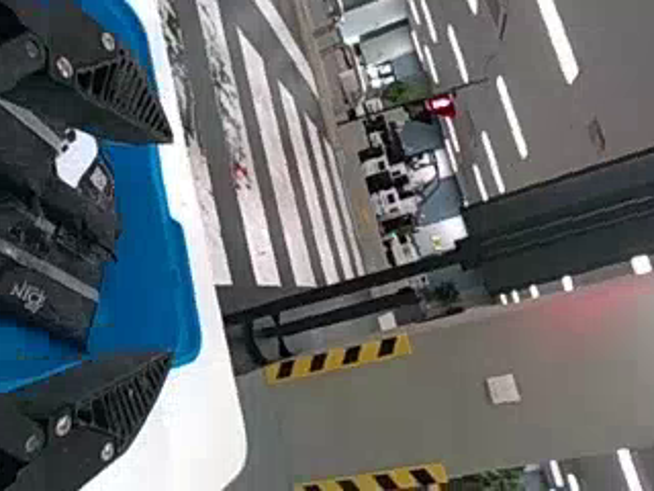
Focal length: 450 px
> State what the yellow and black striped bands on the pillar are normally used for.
They warn people of a hazard so that they don't bump into it.
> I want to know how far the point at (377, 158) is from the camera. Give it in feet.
It's about 25.1 feet away.
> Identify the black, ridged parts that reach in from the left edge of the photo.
They are the fingers of a gripper.
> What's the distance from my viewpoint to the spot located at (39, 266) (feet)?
Looks like 0.9 feet.
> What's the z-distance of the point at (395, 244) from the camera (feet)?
27.1 feet from the camera.
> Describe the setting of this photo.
It is a large indoor space with rows of ceiling lights, and work areas in the background.
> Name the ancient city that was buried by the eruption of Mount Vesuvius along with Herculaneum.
Pompeii
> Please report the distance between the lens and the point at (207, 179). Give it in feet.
I'd say 7.8 feet.
